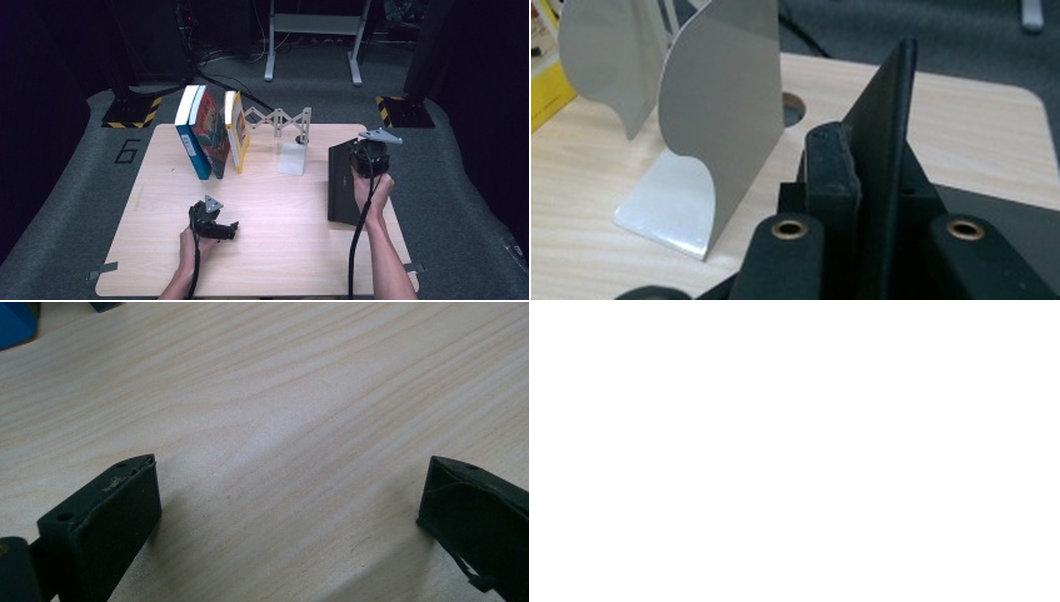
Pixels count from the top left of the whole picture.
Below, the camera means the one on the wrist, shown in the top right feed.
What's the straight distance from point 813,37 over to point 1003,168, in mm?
1222 mm
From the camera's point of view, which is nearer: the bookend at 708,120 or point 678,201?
the bookend at 708,120
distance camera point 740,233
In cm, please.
32.8 cm
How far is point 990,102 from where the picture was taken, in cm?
41.8 cm
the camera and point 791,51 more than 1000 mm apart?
yes
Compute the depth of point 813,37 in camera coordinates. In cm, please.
151.2 cm
